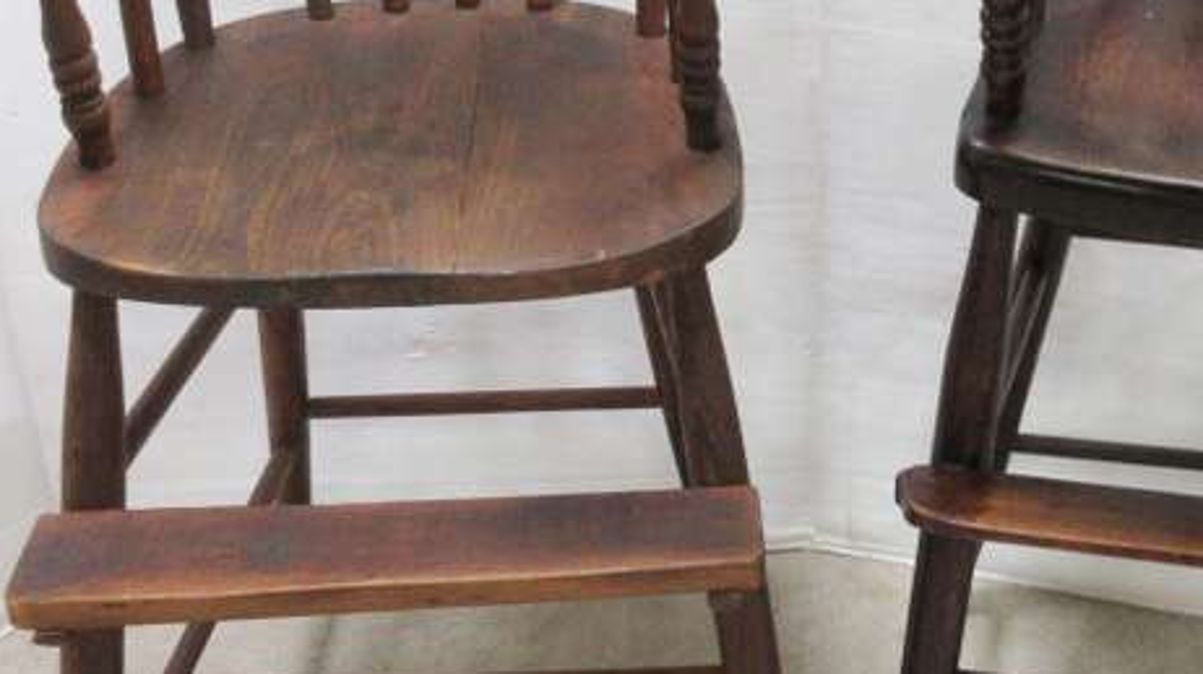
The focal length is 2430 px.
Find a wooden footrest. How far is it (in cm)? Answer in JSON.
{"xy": [376, 555], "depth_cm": 124.5}
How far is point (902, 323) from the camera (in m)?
1.758
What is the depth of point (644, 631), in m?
1.768
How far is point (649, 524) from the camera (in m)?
1.275
